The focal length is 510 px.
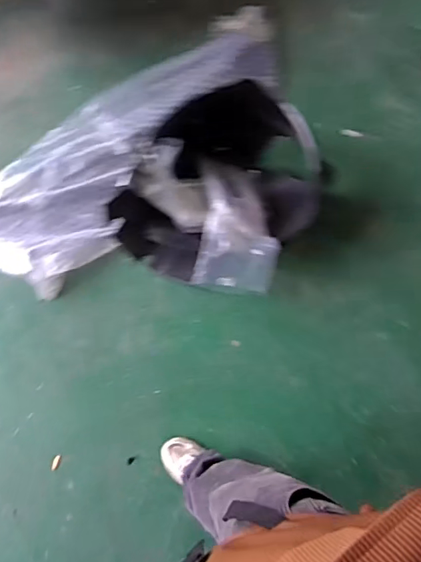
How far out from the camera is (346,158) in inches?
72.97

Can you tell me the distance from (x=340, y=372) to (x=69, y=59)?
1.541 m

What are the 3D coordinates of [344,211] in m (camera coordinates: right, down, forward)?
(0.423, -0.215, 1.655)

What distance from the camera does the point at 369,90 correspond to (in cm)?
200.7

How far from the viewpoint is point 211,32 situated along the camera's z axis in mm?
1876

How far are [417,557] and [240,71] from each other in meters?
1.754

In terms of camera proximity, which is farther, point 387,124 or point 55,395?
point 387,124

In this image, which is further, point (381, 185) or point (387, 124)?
point (387, 124)

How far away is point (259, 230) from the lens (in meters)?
1.586

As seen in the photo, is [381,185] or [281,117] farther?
[381,185]

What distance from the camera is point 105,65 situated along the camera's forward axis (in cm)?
197.2

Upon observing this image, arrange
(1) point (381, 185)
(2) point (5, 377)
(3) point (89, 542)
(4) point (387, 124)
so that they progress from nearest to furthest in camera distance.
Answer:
(3) point (89, 542), (2) point (5, 377), (1) point (381, 185), (4) point (387, 124)

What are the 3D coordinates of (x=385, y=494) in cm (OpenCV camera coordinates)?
(48.7, 59.7, 142.2)

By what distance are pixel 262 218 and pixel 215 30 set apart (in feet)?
2.482

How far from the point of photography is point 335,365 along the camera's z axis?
5.088 ft

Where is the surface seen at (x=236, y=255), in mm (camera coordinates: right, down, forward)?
(71, -67, 1433)

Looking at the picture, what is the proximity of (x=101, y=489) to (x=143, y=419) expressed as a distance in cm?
22.7

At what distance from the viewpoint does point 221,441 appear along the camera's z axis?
4.757 ft

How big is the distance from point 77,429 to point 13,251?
58.2cm

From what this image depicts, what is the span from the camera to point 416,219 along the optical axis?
62.03 inches

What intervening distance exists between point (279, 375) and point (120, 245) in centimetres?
63.8

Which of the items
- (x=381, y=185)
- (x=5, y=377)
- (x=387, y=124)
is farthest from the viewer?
(x=387, y=124)

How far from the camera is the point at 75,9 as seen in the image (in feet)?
6.614
